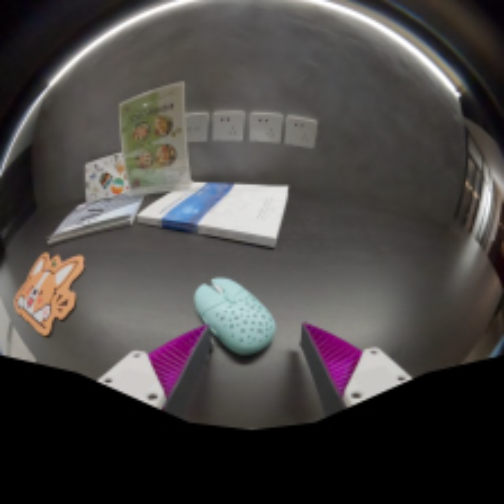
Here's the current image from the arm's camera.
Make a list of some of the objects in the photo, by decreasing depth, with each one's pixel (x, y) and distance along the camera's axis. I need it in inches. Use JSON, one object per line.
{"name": "white patterned card", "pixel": [109, 176], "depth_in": 19.2}
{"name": "white wall socket", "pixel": [300, 131], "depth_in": 18.4}
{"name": "white wall socket", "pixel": [264, 127], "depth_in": 18.3}
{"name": "white wall socket", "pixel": [226, 124], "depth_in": 18.1}
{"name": "white wall socket", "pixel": [196, 122], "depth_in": 17.8}
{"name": "thin gray book", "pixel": [113, 212], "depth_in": 15.9}
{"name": "white book with blue band", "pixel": [235, 212], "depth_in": 15.1}
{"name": "mint green computer mouse", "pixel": [230, 311], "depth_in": 7.3}
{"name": "white wall socket", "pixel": [133, 376], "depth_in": 2.7}
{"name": "white wall socket", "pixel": [374, 372], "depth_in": 2.7}

